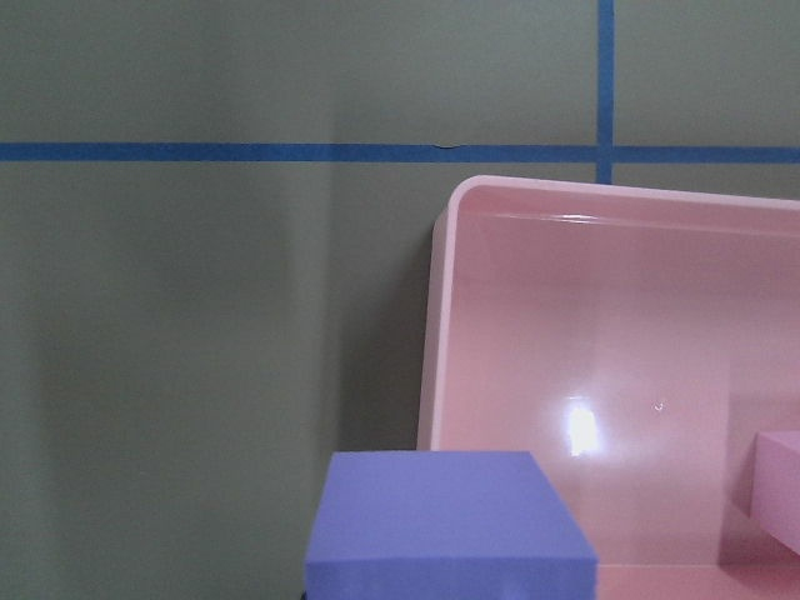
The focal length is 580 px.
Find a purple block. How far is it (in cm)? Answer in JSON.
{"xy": [415, 525], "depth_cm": 12.5}
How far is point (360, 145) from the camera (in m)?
0.340
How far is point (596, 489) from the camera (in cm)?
37.3
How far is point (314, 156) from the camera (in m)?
0.338
